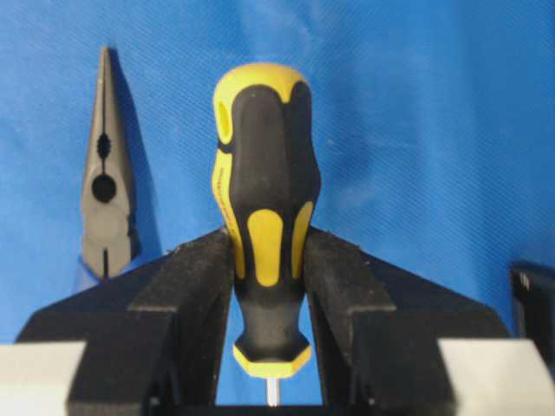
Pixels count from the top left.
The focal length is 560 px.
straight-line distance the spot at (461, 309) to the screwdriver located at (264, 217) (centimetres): 5
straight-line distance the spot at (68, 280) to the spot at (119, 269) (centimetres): 3
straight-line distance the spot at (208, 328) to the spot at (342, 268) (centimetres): 4
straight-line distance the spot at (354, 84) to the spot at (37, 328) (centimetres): 14
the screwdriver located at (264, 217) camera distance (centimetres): 12
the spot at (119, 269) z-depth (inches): 8
